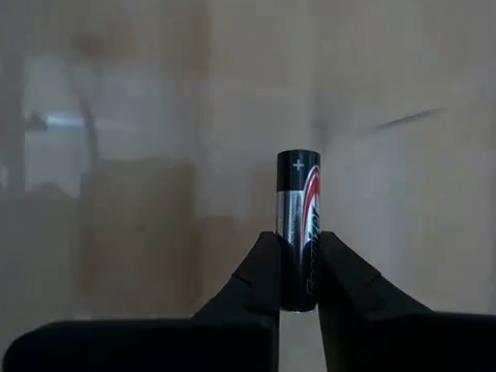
What is the true length of the upright battery, not its size in pixels?
A) 9 centimetres
B) 17 centimetres
C) 4 centimetres
C
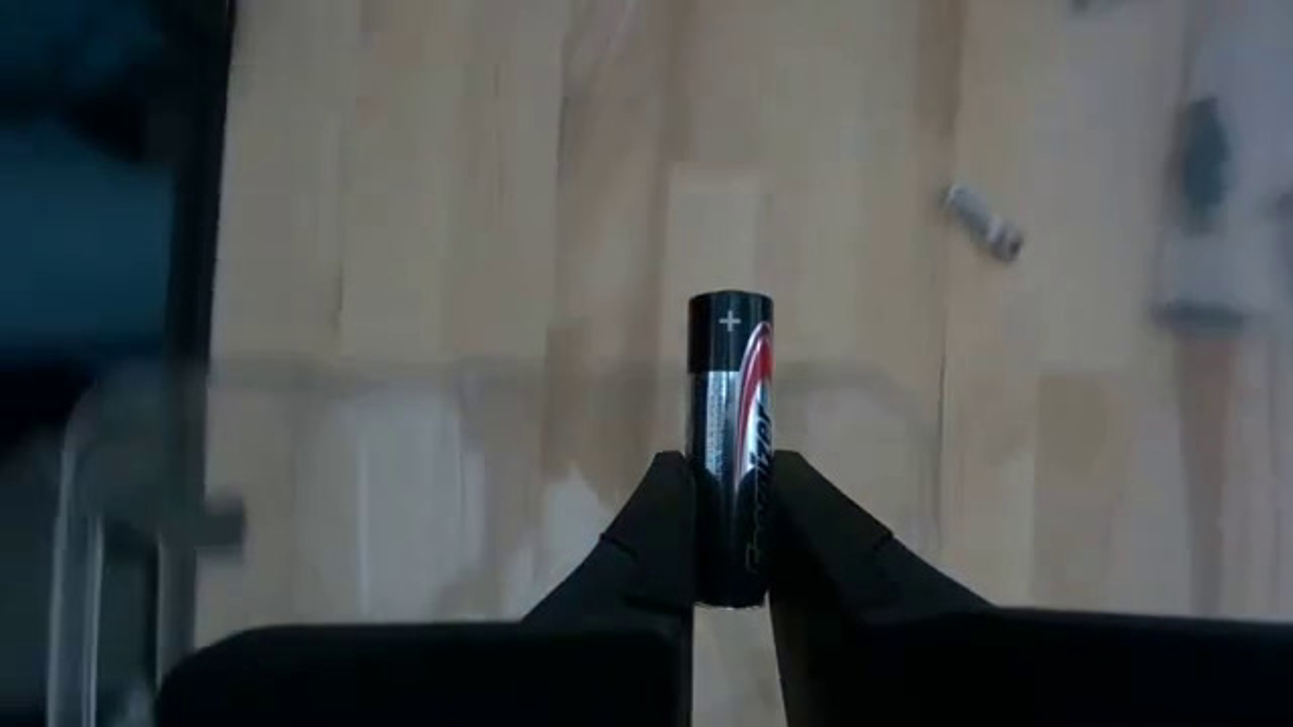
What is the true length of the black-and-red battery, not its size in pixels?
A) 3 centimetres
B) 4 centimetres
B
